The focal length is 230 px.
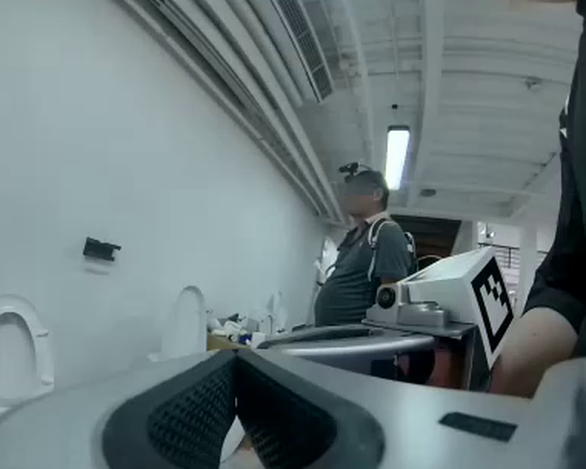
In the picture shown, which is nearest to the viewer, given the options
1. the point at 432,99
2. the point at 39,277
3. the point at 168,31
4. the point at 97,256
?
the point at 39,277

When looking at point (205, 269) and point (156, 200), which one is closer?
point (156, 200)

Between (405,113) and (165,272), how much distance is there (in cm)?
253.3

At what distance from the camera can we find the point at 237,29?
114.2 centimetres

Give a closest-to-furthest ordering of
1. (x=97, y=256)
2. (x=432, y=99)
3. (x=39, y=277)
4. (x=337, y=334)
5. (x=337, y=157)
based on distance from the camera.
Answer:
(x=337, y=334) < (x=39, y=277) < (x=97, y=256) < (x=432, y=99) < (x=337, y=157)

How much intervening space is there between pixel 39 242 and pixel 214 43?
1577 millimetres

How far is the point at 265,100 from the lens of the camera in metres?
1.755

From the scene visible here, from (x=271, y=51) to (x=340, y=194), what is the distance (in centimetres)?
272.5

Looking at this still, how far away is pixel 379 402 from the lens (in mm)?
61

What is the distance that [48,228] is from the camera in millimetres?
703

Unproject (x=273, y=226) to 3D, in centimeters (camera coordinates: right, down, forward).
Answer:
(-24.0, -9.5, 285.4)

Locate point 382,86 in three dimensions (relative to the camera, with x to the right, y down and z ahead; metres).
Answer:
(0.831, -1.268, 1.868)

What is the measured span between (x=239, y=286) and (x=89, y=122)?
1.905m

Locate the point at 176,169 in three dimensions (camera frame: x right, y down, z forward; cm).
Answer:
(-78.6, -45.7, 142.5)

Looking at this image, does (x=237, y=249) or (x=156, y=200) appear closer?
(x=156, y=200)

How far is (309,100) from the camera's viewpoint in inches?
86.03

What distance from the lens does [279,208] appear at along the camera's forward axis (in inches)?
117.31

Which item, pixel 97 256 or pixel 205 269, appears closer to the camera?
pixel 97 256

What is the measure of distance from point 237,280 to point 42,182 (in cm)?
183.4

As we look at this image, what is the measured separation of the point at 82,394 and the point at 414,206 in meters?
4.244

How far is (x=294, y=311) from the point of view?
3903 mm

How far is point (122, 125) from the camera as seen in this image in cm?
101.3

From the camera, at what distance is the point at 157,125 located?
4.056 ft
